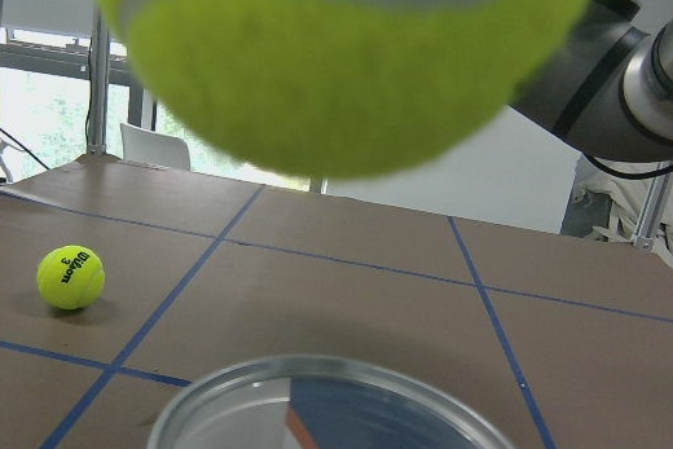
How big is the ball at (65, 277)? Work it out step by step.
Physical size ≈ 6.7 cm
Edge pixels: (38, 283), (104, 270)
Apparent size = √((104 - 38)² + (283 - 270)²) = 67 px
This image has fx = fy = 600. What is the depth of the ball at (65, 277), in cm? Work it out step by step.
Distance from the camera = focal length · physical size / apparent size = 600 · 6.7 / 67 = 60.0 cm
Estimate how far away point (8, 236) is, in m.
0.82
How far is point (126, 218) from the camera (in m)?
0.96
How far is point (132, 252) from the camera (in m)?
0.83
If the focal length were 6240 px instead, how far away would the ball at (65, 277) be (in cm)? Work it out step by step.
Distance from the camera = focal length · physical size / apparent size = 6240 · 6.7 / 67 = 624.0 cm
